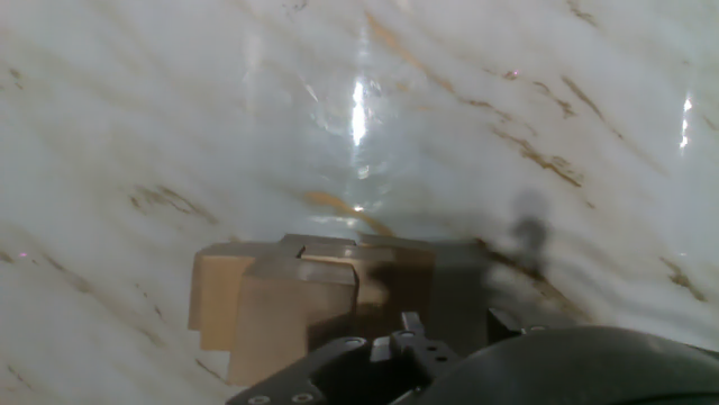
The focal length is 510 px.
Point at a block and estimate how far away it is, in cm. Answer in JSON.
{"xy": [298, 293], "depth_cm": 26.3}
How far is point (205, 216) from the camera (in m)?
0.431
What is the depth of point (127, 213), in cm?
43.0
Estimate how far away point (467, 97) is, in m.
0.426
